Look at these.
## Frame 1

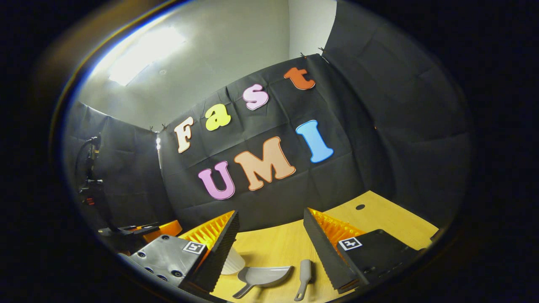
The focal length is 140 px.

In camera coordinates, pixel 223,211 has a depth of 845 millimetres.
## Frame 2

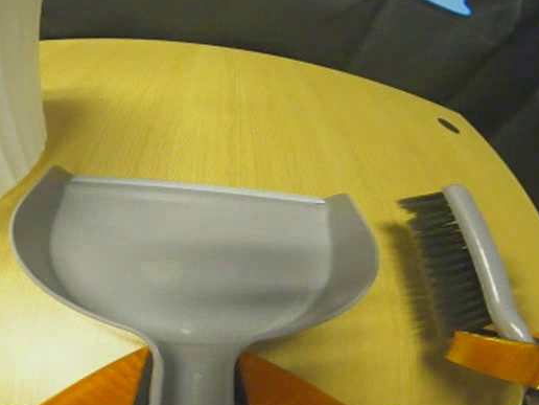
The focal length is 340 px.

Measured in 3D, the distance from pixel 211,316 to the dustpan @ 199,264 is 32 millimetres.
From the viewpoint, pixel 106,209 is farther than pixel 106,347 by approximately 43 millimetres.
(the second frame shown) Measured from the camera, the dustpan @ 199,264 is 158 millimetres away.
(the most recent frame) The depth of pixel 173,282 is 147 millimetres.
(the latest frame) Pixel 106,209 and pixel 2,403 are 127 millimetres apart.
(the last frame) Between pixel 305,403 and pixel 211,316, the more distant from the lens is pixel 211,316.
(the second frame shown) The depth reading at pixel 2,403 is 81 millimetres.
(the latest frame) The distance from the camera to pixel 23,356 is 101 millimetres.
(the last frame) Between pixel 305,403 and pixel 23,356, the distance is 123 millimetres.
